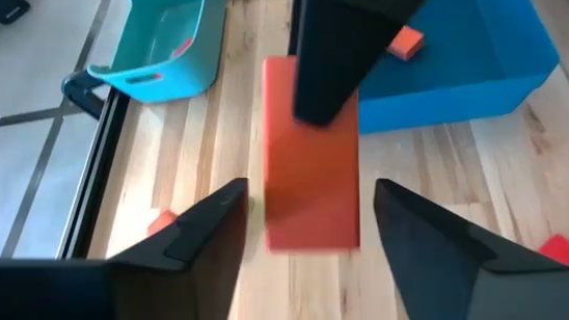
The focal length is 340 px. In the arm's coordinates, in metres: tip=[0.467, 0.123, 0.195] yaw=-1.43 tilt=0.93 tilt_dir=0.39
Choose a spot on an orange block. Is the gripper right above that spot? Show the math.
Orange block: at (312, 171)
Where the gripper would land: (317, 195)
Gap right in the image ≈ 0.002 m
Gap up in the image ≈ 0.002 m
Image right, in the arm's axes = (cos(yaw), sin(yaw)) = (cos(-1.43), sin(-1.43)) = (0.140, -0.990)
Image up, in the arm's axes = (-sin(yaw), cos(yaw)) = (0.990, 0.140)
Move = gap right · image right + gap up · image up = 0.002 · (0.140, -0.990) + 0.002 · (0.990, 0.140) = (0.002, -0.002) m
Goal = tip + move = (0.467, 0.123) + (0.002, -0.002) = (0.469, 0.121) m
Length of the move = √(0.002² + (-0.002)²) = 0.003 m
Lined up (within 0.02 m)? 0.003 < 0.02, so yes
